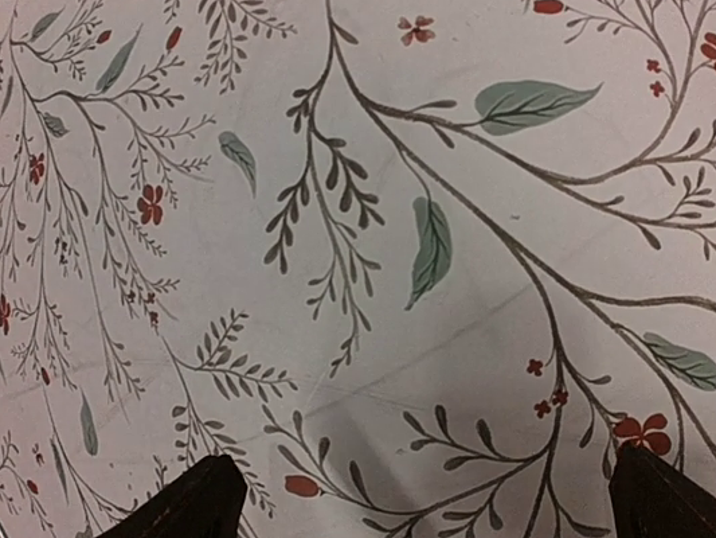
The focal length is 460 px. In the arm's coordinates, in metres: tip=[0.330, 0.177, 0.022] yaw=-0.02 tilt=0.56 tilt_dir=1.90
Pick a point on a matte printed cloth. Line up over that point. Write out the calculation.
Matte printed cloth: at (409, 221)
Where the gripper would land: (438, 456)
Gap right in the picture ≈ -0.006 m
Gap up in the picture ≈ 0.061 m
Picture right, in the arm's axes = (cos(yaw), sin(yaw)) = (cos(-0.02), sin(-0.02)) = (1.000, -0.020)
Picture up, in the arm's axes = (-sin(yaw), cos(yaw)) = (0.020, 1.000)
Move = gap right × picture right + gap up × picture up = -0.006 × (1.000, -0.020) + 0.061 × (0.020, 1.000) = (-0.005, 0.061) m
Goal = tip + move = (0.330, 0.177) + (-0.005, 0.061) = (0.325, 0.238) m
Distance to move = √((-0.005)² + 0.061²) = 0.061 m
Lined up already (within 0.02 m)? 0.061 ≥ 0.02, so no
